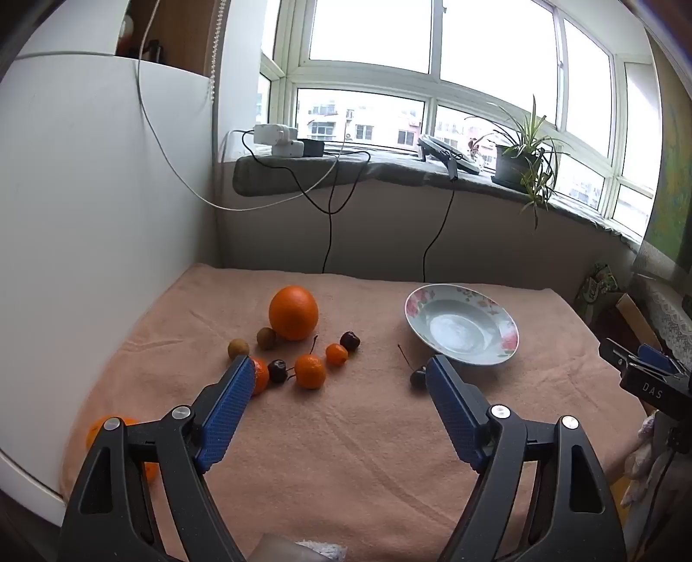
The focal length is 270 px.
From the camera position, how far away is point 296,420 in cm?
23.7

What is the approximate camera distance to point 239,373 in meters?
0.098

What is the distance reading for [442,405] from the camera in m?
0.091

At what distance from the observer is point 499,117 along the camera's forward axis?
1022mm

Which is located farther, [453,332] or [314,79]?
[314,79]

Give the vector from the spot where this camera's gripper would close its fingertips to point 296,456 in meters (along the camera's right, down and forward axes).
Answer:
(-0.040, 0.118, 0.072)

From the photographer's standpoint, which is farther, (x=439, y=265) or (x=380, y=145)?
(x=380, y=145)

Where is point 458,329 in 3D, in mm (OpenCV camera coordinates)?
(177, 63, 369)

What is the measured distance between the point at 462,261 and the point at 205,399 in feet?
2.160

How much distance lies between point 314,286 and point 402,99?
1162 millimetres

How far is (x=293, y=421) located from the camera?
0.236 metres

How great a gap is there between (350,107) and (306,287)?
110.3cm

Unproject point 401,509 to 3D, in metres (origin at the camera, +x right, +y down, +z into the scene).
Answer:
(0.050, 0.186, 0.161)

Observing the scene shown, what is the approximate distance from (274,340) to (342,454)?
6.56 inches

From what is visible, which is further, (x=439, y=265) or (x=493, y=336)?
(x=439, y=265)

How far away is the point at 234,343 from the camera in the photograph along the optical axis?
0.944ft

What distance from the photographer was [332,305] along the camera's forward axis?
0.406 metres

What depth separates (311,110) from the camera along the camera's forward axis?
109.7cm

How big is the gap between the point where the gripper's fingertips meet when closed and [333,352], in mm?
179

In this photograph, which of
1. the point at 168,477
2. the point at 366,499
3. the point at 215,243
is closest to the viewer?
the point at 168,477

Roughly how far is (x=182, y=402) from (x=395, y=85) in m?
1.386

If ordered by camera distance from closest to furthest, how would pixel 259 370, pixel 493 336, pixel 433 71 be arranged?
pixel 259 370 < pixel 493 336 < pixel 433 71

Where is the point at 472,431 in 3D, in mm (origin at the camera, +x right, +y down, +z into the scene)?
(41, 45, 66)

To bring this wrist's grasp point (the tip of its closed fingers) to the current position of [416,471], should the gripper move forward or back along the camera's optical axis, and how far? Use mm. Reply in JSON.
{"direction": "forward", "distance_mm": 62}

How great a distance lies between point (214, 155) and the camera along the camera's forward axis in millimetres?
492

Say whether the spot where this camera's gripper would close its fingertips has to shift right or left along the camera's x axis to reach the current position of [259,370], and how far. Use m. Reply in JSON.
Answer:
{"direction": "left", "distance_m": 0.083}

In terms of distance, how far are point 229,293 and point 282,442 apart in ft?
0.888
